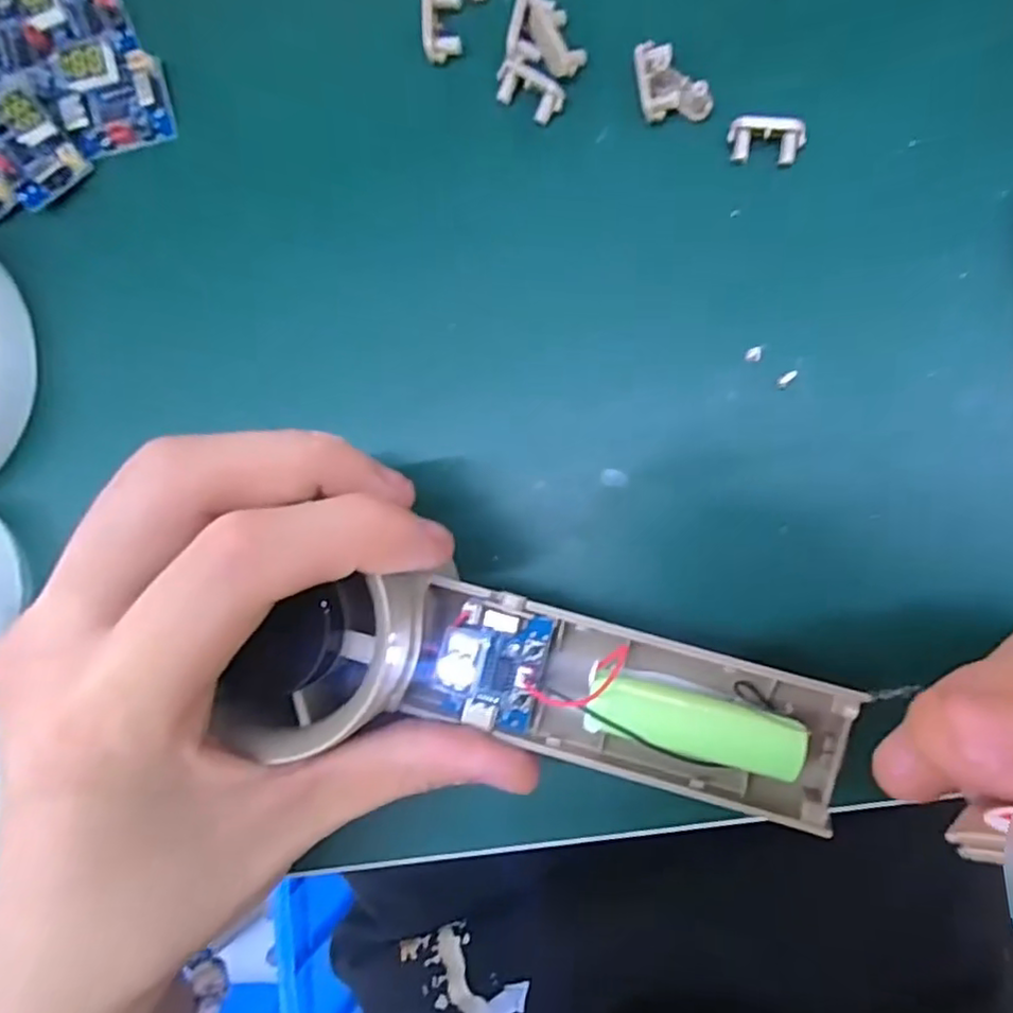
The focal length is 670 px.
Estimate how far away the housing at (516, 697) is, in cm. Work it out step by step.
Edges: (226, 664), (847, 743)
Physical span ≈ 14.8 cm
Apparent span = √((847 − 226)² + (743 − 664)²) = 626 px
Distance from the camera = focal length × physical span ÷ apparent span = 670 × 14.8 ÷ 626 = 15.8 cm
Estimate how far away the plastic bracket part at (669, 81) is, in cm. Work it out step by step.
Edges: (650, 40), (650, 124)
Physical span ≈ 2.2 cm
Apparent span = 124 − 40 = 84 px
Distance from the camera = focal length × physical span ÷ apparent span = 670 × 2.2 ÷ 84 = 17.5 cm
